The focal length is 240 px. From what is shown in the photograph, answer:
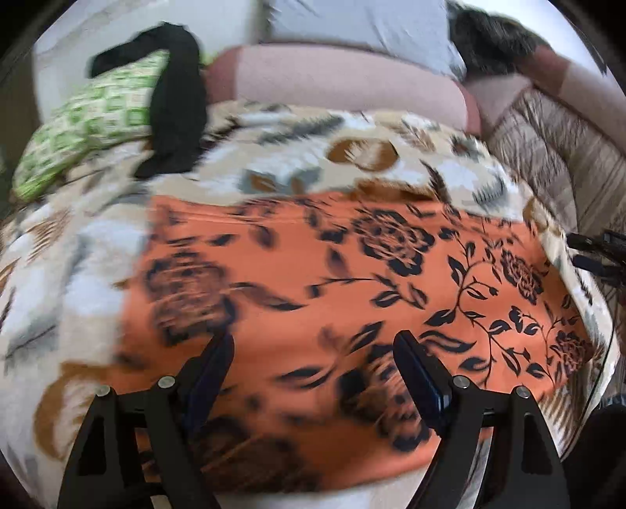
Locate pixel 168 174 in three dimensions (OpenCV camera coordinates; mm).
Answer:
(-205, -135, 281)

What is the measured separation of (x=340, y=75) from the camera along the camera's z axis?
414mm

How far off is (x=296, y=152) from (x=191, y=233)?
23.3 centimetres

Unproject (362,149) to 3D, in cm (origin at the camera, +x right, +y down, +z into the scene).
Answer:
(8.6, -20.3, 36.5)

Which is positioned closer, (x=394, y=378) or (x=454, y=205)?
(x=394, y=378)

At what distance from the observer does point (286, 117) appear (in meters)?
0.392

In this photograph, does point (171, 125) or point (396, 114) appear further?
point (396, 114)

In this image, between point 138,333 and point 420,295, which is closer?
point 138,333

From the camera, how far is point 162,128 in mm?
296

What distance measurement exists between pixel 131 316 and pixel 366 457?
17.2 centimetres

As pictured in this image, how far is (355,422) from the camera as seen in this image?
0.360 ft

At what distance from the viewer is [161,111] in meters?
0.286

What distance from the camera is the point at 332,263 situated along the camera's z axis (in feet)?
0.599

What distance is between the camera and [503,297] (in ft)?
0.560

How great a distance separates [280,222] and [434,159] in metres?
0.372

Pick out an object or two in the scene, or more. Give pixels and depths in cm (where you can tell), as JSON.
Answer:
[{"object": "green pillow", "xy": [86, 121]}, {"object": "black garment", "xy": [176, 98], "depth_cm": 29.3}, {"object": "orange floral cloth", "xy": [336, 282], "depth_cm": 17.3}]

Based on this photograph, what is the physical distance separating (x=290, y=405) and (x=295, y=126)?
437 millimetres

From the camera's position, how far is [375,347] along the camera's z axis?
5.59 inches
